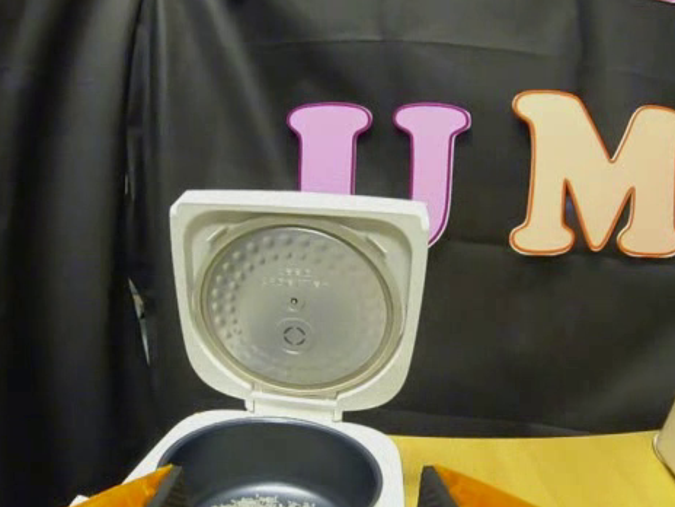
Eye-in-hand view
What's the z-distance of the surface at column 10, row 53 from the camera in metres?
about 0.497 m

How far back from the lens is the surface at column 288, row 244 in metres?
about 0.409 m

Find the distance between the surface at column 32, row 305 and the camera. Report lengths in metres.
about 0.616 m

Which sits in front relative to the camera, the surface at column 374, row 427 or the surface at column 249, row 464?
the surface at column 249, row 464

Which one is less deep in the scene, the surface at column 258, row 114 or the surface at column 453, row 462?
the surface at column 453, row 462

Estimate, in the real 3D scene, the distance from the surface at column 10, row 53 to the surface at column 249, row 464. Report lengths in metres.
about 0.711 m

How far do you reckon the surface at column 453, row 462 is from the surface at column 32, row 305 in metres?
about 0.717 m

